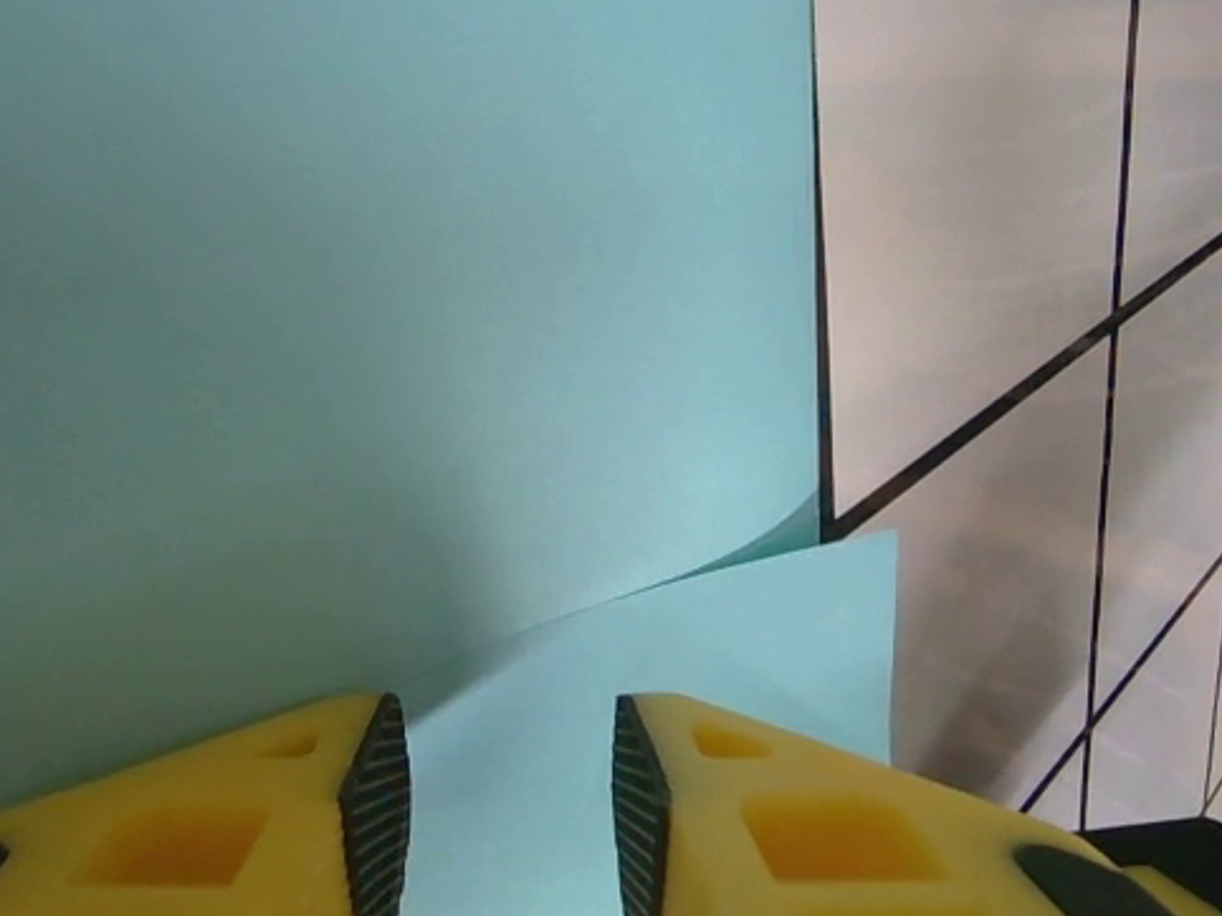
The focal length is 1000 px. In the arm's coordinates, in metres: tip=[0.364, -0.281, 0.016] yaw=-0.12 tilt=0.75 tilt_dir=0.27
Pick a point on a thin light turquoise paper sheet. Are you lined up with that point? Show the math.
Thin light turquoise paper sheet: at (279, 158)
Spot straight below the gripper: (453, 703)
Gap right in the picture ≈ -0.017 m
Gap up in the picture ≈ 0.052 m
Picture right, in the arm's axes = (cos(yaw), sin(yaw)) = (cos(-0.12), sin(-0.12)) = (0.993, -0.120)
Picture up, in the arm's axes = (-sin(yaw), cos(yaw)) = (0.120, 0.993)
Move = gap right * picture right + gap up * picture up = -0.017 * (0.993, -0.120) + 0.052 * (0.120, 0.993) = (-0.011, 0.054) m
Target = tip + move = (0.364, -0.281) + (-0.011, 0.054) = (0.353, -0.227) m
Length of the move = sqrt((-0.011)^2 + 0.054^2) = 0.055 m
Lined up (within 0.02 m)? 0.055 >= 0.02, so no
